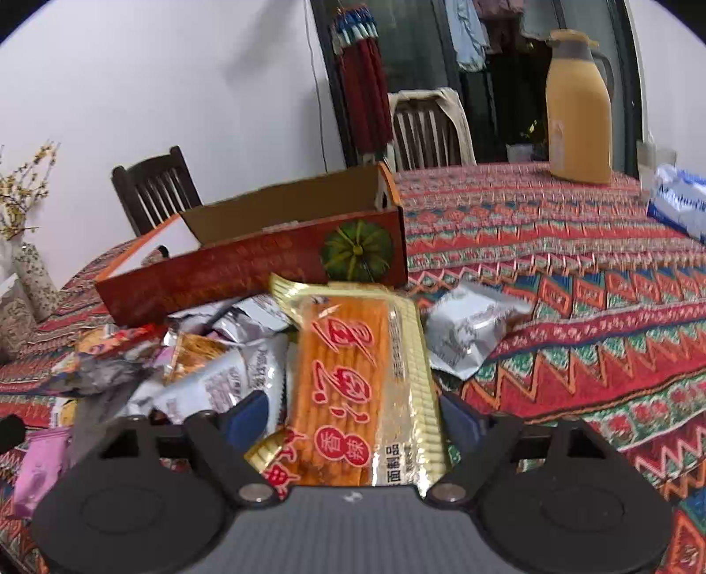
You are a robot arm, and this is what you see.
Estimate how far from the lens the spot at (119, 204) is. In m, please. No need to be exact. About 0.80 m.
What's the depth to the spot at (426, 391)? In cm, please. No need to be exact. 14 cm or so.
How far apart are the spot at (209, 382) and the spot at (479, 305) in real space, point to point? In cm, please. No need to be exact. Straight line: 17 cm.
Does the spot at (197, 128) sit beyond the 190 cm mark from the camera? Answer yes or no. no
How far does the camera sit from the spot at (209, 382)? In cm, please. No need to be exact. The camera is 17 cm from the spot at (209, 382).
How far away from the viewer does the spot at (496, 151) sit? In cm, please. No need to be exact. Estimated at 301 cm.
